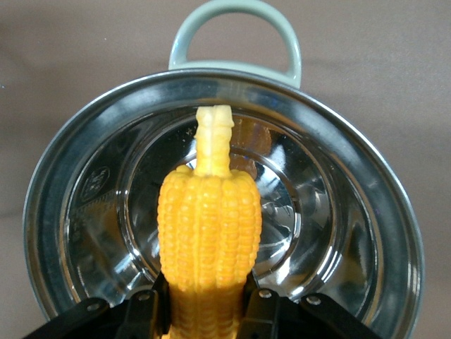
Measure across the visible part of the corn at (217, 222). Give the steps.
Real size: about 4.7 cm
Edge pixels: (158, 222), (261, 222)
Apparent size = 261 - 158 = 103 px
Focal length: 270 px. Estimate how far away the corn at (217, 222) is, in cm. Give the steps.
Depth = focal length * real size / apparent size = 270 * 4.7 / 103 = 12.3 cm
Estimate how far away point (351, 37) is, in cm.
23.7
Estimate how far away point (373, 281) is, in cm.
15.7
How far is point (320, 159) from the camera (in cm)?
16.1
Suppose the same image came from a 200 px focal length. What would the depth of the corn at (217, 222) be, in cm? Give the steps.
Depth = focal length * real size / apparent size = 200 * 4.7 / 103 = 9.1 cm
